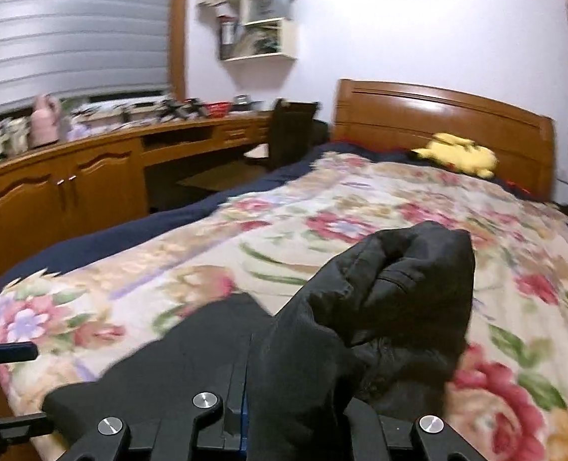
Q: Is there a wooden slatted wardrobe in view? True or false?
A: false
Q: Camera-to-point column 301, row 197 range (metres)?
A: The z-distance from the camera to point column 301, row 197 is 1.13 metres.
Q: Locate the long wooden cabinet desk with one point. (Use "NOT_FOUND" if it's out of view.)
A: column 60, row 192
